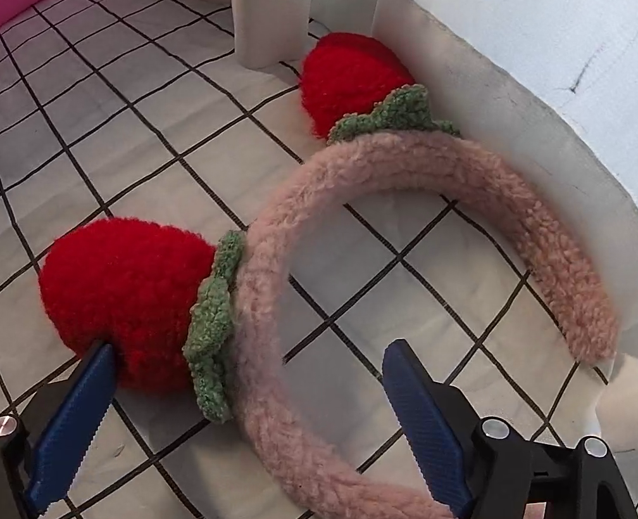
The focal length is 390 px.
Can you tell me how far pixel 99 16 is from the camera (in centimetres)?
20.7

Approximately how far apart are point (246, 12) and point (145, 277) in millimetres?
139

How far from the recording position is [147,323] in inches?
3.98

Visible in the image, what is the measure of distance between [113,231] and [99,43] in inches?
6.69

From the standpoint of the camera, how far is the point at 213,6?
0.215 m

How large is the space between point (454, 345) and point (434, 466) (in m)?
0.069

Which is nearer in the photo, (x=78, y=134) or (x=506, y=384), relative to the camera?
(x=506, y=384)

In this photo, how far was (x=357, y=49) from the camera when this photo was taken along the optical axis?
0.152 metres

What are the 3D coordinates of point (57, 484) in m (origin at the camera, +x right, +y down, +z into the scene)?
(-0.052, 0.049, 0.058)

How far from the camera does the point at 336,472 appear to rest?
0.320 feet

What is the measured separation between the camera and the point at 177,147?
16.1 centimetres

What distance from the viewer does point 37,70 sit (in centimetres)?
17.9

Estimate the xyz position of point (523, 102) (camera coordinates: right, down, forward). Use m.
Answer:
(0.071, -0.051, 0.110)

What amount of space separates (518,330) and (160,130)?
18.2cm

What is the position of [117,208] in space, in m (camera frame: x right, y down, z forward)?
(-0.083, -0.021, 0.145)

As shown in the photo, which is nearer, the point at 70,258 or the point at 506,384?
the point at 70,258

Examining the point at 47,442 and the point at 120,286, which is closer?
the point at 47,442

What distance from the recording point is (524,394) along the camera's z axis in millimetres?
136

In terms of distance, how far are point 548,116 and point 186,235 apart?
0.125m

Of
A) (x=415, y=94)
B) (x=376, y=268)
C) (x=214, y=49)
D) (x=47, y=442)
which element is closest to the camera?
(x=47, y=442)

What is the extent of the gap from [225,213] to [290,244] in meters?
0.044

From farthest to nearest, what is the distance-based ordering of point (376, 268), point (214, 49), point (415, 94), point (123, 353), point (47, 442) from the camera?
point (214, 49), point (376, 268), point (415, 94), point (123, 353), point (47, 442)

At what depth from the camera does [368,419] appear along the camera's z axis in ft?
0.412
